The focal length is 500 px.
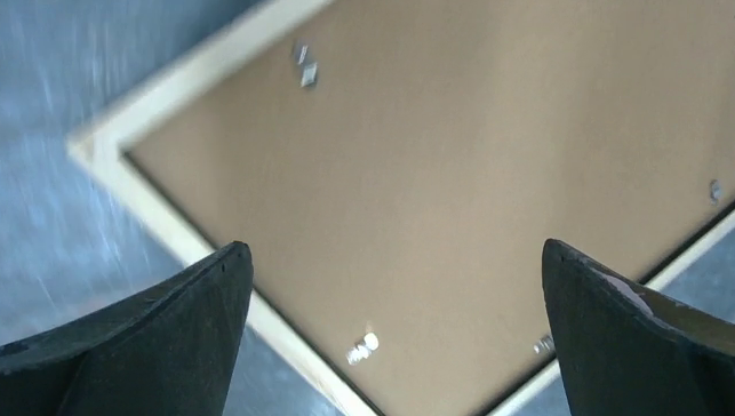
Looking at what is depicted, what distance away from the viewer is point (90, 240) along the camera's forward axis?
0.872 feet

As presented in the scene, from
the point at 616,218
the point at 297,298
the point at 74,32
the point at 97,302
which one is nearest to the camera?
the point at 74,32

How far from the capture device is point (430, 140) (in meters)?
0.299

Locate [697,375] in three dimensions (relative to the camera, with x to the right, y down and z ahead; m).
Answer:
(0.047, 0.024, 0.068)

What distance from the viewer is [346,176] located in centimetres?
29.3

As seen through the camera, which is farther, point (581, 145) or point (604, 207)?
point (604, 207)

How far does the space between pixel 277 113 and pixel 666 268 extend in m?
0.341

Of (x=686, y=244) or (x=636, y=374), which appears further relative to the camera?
(x=686, y=244)

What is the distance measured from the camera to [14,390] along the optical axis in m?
0.061

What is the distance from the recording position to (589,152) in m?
0.337

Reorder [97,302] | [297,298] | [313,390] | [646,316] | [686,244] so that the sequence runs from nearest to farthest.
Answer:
[646,316], [97,302], [297,298], [313,390], [686,244]

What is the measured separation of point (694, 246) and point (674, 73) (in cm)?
15.4

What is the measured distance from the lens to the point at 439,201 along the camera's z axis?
12.47 inches

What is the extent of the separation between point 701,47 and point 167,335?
15.38 inches

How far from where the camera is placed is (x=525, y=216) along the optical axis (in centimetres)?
34.1

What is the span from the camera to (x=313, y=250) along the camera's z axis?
0.304m

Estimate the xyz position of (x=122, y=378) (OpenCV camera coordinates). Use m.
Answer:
(-0.039, 0.027, 0.083)

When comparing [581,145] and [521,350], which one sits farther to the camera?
[521,350]

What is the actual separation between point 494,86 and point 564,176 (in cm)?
9.0

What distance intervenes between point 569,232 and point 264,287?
220mm

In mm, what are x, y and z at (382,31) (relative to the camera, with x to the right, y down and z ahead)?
(9, -97, 268)

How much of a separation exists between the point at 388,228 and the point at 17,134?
197 mm

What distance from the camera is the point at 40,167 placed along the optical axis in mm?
247
